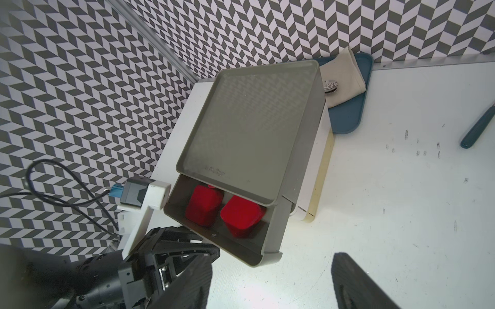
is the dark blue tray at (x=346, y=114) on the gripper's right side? Yep
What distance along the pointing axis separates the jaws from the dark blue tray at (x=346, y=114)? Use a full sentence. The forward distance from the fingertips along the gripper's pointing direction to the dark blue tray at (x=346, y=114) is 14.2 inches.
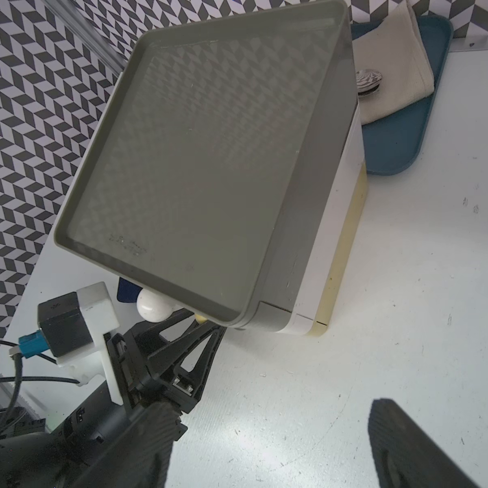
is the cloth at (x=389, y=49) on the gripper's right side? Yep
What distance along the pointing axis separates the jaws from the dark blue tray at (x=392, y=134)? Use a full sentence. The forward distance from the fingertips along the gripper's pointing direction to the dark blue tray at (x=392, y=134) is 12.7 inches.
